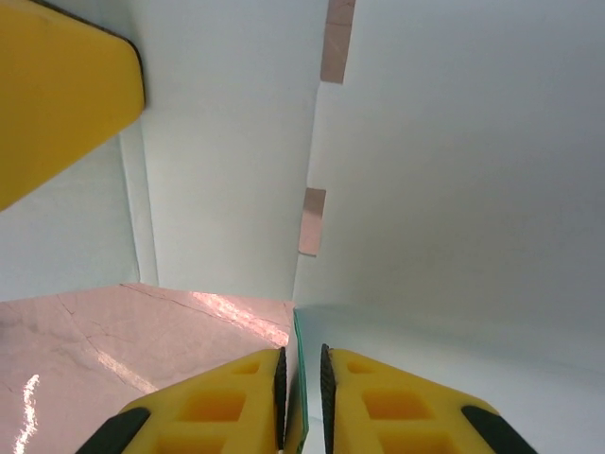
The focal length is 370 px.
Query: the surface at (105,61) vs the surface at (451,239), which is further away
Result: The surface at (451,239) is deeper.
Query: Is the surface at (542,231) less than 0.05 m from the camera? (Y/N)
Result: N
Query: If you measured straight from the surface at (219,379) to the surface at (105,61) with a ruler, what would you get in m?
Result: 0.066 m or so.
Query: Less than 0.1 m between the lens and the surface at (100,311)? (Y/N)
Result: N
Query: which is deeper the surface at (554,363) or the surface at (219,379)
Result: The surface at (554,363) is the more distant one.
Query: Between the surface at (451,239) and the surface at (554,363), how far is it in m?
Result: Best guess: 0.050 m.
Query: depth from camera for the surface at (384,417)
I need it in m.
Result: The depth is 0.071 m.
